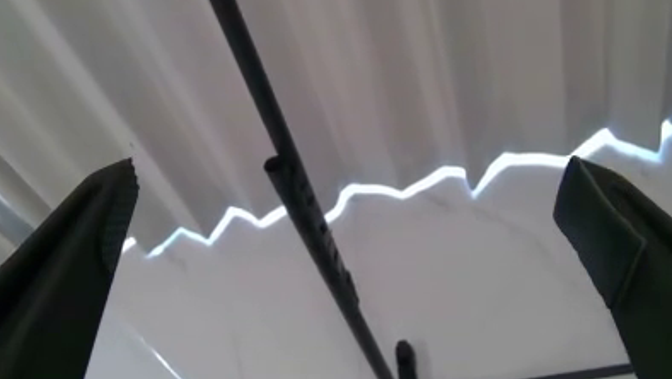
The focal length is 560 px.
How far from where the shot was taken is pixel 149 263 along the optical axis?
1.556m

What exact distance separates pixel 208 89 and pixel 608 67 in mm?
923

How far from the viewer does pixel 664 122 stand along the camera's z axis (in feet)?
4.545

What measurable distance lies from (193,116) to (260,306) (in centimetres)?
49.7

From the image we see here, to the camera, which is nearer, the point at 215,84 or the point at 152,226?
the point at 215,84

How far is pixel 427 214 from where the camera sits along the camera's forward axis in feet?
4.739

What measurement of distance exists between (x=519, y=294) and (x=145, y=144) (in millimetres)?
956

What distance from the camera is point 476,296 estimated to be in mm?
1243

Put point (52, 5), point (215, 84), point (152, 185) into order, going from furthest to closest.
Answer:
point (152, 185), point (215, 84), point (52, 5)

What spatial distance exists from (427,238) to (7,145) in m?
1.092

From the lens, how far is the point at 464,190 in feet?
4.807

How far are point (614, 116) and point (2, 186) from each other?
161.5cm

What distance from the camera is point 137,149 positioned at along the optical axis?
4.580ft

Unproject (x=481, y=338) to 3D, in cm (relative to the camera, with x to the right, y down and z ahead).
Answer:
(30.0, 30.9, 117.0)

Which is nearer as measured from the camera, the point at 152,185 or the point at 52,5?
the point at 52,5

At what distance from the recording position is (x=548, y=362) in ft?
3.609

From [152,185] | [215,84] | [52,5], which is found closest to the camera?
[52,5]

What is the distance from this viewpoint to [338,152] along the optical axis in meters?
1.493

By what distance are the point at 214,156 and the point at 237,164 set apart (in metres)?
0.068

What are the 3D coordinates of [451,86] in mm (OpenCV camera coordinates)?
(266, -242, 1320)

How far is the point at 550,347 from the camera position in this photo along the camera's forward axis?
1.120m

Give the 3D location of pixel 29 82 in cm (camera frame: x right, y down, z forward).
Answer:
(-71.2, -24.9, 124.8)
